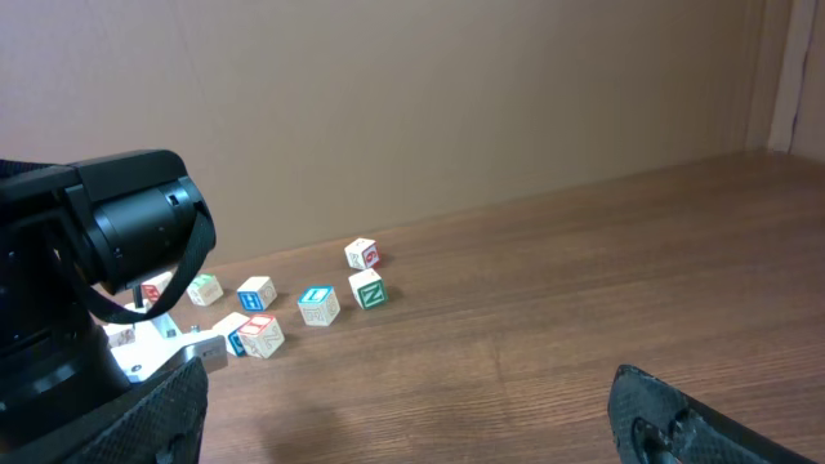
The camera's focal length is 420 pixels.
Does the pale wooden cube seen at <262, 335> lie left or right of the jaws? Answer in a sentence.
To grasp the pale wooden cube seen at <262, 335>, the jaws have to slide left.
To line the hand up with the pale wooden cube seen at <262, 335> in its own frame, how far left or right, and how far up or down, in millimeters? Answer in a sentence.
To line the gripper up with the pale wooden cube seen at <262, 335> in its own frame, it should move 146 mm left and 194 mm down.
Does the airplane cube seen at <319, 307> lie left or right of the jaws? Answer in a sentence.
To grasp the airplane cube seen at <319, 307>, the jaws have to slide left.
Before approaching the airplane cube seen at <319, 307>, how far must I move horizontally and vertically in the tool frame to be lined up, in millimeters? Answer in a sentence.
The sideways and vertical offset from the gripper's axis to the airplane cube seen at <319, 307> is 95 mm left and 182 mm down.
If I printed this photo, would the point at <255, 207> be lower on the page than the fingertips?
No.
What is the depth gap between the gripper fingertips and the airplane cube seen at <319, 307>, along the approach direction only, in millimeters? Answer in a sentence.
The axial distance from the jaws to the airplane cube seen at <319, 307> is 291 mm.
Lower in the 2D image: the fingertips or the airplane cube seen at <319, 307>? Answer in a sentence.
The fingertips are lower in the 2D image.
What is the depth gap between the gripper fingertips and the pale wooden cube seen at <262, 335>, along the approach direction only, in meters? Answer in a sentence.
The gripper's remaining advance to be level with the pale wooden cube seen at <262, 335> is 0.259 m.
